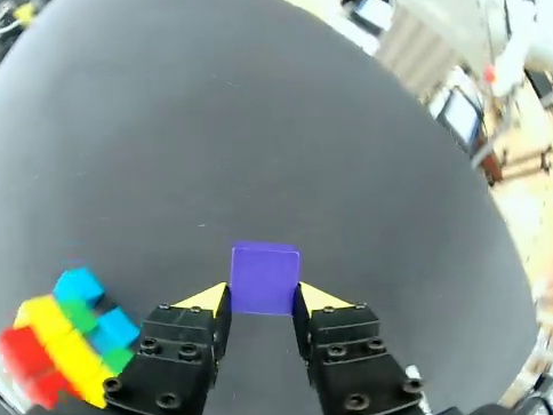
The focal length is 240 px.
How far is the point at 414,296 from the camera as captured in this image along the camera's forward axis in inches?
6.82

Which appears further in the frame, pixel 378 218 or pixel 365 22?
pixel 365 22

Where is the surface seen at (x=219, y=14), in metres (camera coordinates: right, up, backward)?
(-0.055, 0.198, -0.184)

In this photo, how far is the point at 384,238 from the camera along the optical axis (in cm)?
17.6

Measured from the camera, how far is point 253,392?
16.4 centimetres

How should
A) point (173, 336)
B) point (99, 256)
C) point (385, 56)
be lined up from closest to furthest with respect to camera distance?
point (173, 336) → point (99, 256) → point (385, 56)

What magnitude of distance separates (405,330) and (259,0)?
0.355 meters

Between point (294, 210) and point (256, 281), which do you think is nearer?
point (256, 281)

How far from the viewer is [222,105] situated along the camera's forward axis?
17.8 cm

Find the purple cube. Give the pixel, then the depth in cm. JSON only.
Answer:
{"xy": [264, 278], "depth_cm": 11.1}

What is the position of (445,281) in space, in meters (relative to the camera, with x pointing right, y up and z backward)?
(0.156, -0.070, -0.175)

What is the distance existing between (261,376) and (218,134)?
0.662 feet

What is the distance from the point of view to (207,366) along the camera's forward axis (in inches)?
2.52

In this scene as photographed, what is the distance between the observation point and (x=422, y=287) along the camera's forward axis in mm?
174

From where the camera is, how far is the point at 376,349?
6.7cm

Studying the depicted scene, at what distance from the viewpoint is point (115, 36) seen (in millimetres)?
179

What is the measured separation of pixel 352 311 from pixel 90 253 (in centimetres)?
21.2

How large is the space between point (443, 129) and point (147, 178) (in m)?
0.273
